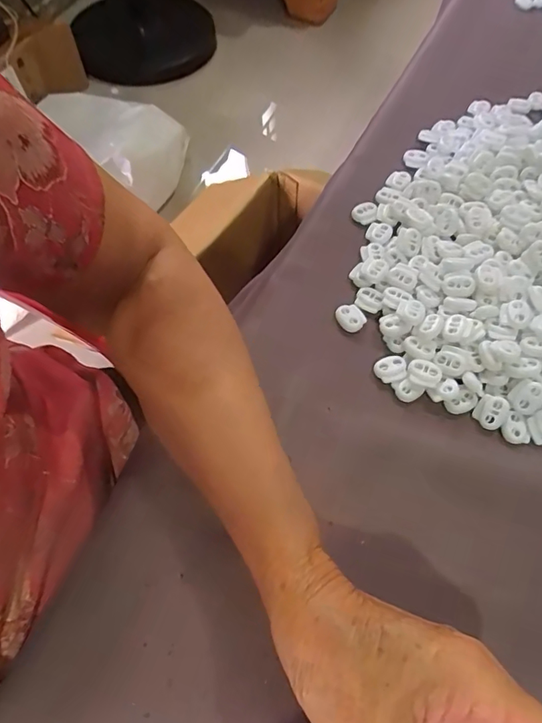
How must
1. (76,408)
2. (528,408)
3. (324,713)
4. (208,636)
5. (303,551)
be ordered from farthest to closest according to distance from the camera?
(76,408) > (528,408) > (208,636) > (303,551) > (324,713)

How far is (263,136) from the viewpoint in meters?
2.490

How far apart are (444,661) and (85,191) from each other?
0.268 m

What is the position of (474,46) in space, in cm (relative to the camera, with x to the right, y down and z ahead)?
(24.8, -37.9, 59.4)

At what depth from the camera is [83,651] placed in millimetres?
246

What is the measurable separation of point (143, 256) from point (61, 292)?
5.0cm

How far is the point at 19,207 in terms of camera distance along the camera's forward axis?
21.9 cm

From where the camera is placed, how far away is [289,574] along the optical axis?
203 millimetres

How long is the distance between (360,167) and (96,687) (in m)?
0.427

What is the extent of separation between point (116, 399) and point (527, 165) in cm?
38.3

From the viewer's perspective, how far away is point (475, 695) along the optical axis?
0.167 m

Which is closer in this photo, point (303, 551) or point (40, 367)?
point (303, 551)

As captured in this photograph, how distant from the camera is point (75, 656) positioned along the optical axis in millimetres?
244

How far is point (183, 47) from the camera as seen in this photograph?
4.817 ft

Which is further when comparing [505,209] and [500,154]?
[500,154]

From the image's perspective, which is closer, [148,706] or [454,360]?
[148,706]

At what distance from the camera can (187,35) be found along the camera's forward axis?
4.786 ft

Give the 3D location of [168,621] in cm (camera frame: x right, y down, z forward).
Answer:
(-5.5, 14.1, 24.7)

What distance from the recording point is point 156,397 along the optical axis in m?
0.270

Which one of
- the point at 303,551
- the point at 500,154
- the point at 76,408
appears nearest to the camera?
the point at 303,551

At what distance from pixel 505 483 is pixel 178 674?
0.698ft

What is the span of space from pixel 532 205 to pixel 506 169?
0.044 m

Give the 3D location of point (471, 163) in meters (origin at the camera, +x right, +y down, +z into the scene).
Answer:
(0.166, -0.162, 0.397)
